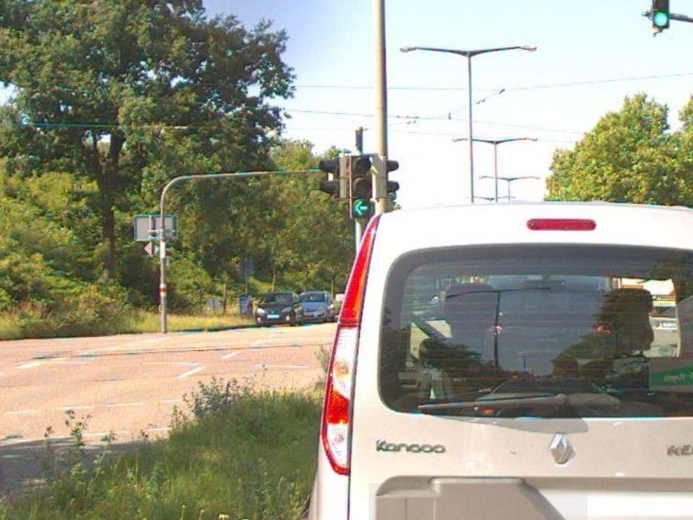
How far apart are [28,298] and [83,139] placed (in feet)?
71.7

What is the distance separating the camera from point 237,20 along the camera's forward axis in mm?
74106

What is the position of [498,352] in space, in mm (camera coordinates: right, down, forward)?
(698, 403, 6961)

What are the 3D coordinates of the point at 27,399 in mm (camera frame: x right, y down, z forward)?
(-4820, 2027, 23883)

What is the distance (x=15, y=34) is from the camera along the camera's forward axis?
72.5 metres

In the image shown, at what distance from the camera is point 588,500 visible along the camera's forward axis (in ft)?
16.1

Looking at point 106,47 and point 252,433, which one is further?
point 106,47

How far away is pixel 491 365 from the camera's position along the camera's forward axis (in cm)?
673

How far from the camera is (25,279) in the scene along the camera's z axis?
2029 inches

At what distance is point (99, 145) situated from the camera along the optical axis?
2891 inches

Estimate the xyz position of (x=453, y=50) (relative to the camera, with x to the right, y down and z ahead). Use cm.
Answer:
(419, -778, 5937)

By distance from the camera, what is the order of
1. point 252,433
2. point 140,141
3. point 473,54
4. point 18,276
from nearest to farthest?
point 252,433, point 18,276, point 473,54, point 140,141

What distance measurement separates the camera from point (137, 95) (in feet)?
236

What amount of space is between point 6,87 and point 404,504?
74.1 meters

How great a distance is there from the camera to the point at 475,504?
5.02m

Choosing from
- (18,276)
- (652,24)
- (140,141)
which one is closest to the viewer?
(652,24)

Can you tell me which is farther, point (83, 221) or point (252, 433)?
point (83, 221)

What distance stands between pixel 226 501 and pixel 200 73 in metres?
66.5

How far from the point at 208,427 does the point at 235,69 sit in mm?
62000

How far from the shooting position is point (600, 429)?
16.0ft

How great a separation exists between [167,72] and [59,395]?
5512 cm

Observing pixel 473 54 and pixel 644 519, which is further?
pixel 473 54

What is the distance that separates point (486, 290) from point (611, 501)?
1.94 meters
